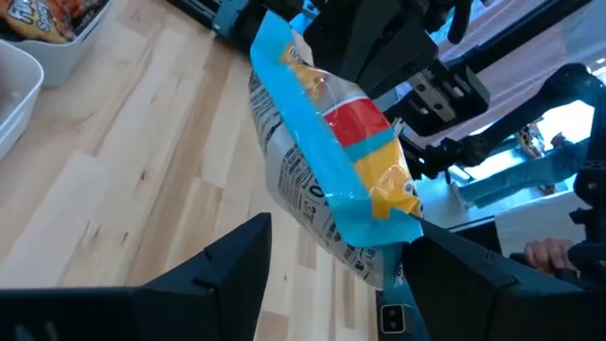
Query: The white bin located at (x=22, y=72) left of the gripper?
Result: Yep
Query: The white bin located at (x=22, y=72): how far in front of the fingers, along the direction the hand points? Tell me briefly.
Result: 7.5 inches.
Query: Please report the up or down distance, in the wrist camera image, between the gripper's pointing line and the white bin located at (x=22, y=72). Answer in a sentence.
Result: Move 1.9 inches up.
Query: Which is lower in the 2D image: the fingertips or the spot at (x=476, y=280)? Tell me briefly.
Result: In the 2D image, the spot at (x=476, y=280) appears lower than the fingertips.
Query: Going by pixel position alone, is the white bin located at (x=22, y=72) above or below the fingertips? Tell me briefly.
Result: In the shot, the white bin located at (x=22, y=72) is above the fingertips.
